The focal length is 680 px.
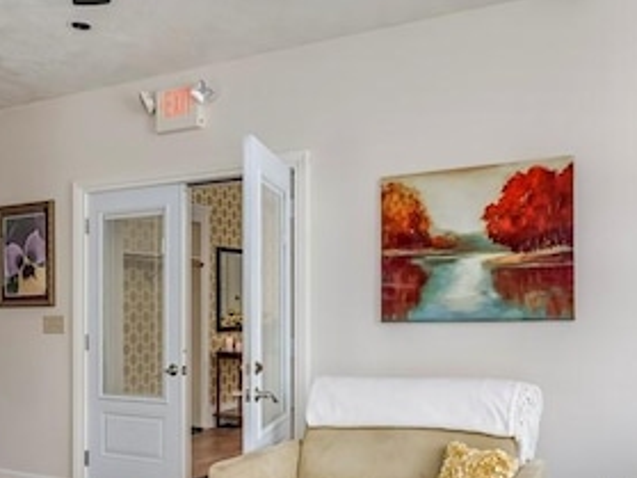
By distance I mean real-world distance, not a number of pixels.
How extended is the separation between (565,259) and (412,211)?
83 centimetres

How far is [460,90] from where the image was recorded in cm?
363

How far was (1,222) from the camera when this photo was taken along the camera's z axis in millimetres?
5184

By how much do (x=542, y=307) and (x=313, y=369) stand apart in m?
1.33

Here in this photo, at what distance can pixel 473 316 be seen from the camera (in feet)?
11.3

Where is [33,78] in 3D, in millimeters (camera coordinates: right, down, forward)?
(-1854, -1021, 4628)

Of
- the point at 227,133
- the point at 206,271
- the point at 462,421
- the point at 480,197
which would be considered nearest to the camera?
the point at 462,421

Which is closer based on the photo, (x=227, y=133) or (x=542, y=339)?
(x=542, y=339)

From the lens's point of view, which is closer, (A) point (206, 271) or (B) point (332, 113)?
(B) point (332, 113)

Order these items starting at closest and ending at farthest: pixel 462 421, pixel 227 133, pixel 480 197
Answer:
1. pixel 462 421
2. pixel 480 197
3. pixel 227 133

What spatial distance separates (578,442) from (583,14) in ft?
6.75

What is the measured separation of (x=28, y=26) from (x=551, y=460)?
3549mm

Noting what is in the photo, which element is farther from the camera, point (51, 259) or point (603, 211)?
point (51, 259)

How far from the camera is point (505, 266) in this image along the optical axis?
339 cm

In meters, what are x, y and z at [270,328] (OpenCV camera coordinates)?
(-0.25, 0.48, 3.59)

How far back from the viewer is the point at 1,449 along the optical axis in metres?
5.03

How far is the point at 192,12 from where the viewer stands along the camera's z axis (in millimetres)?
3661

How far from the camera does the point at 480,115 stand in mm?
3560

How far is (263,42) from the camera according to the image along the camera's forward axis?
4.06 metres

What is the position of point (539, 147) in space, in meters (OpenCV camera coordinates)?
(1.10, -0.44, 3.39)

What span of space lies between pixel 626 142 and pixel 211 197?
14.9 ft

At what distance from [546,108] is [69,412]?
12.1 ft

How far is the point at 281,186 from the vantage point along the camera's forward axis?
12.5ft
